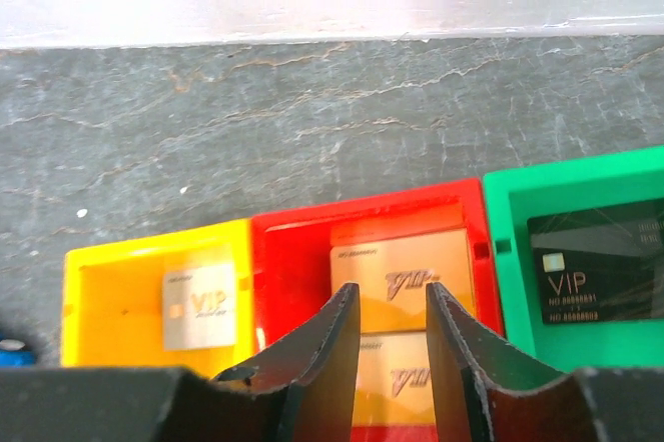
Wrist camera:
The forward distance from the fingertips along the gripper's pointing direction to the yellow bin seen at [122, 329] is 1.8 in.
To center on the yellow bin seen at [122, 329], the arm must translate left.
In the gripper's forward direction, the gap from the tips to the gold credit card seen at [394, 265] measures 3.0 in.
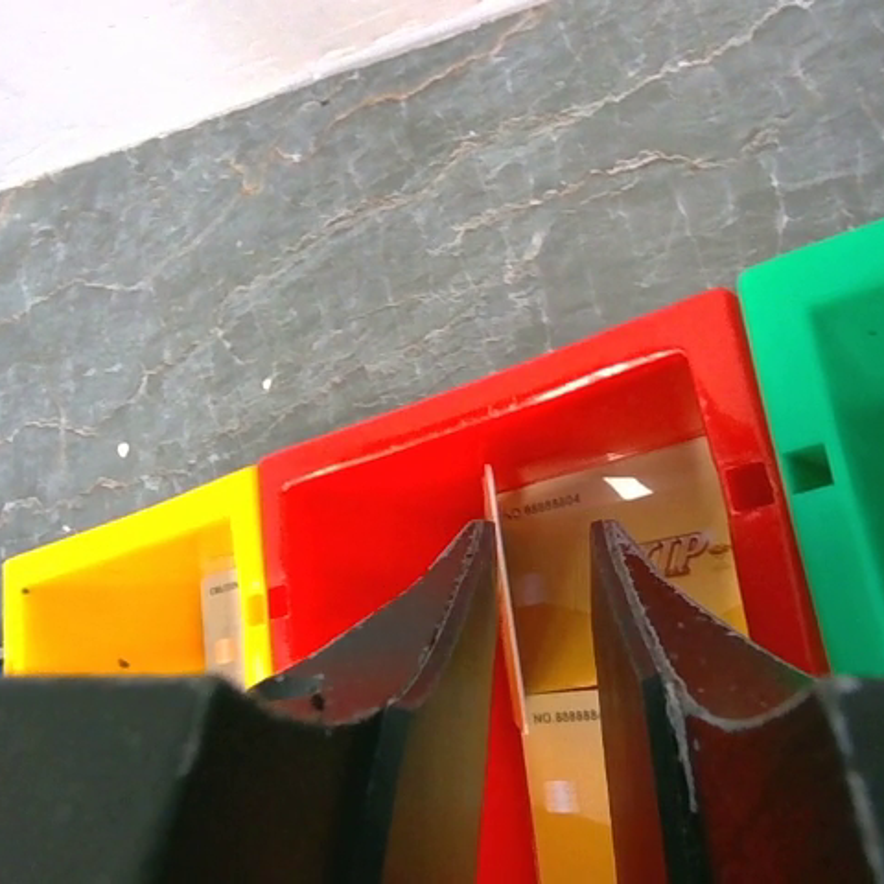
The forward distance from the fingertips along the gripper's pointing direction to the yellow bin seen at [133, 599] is 1.7 in.
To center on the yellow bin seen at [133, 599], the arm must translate left.
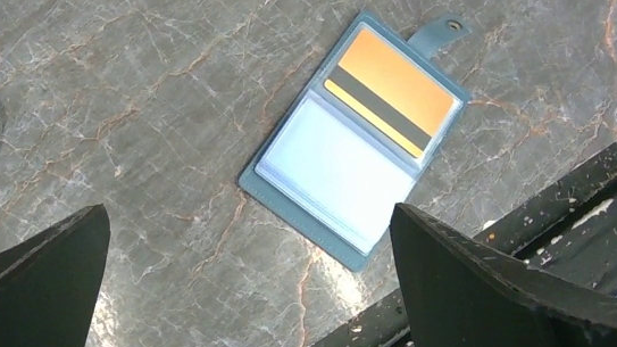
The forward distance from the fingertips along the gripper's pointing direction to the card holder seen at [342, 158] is 5.0 in.
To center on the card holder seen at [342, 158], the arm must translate right.
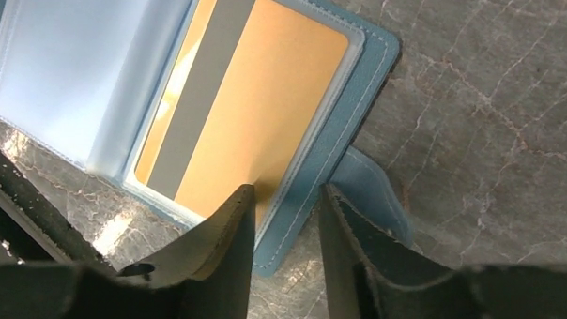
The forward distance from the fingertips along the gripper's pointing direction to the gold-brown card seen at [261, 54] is 1.4 in.
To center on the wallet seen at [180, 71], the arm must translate left.
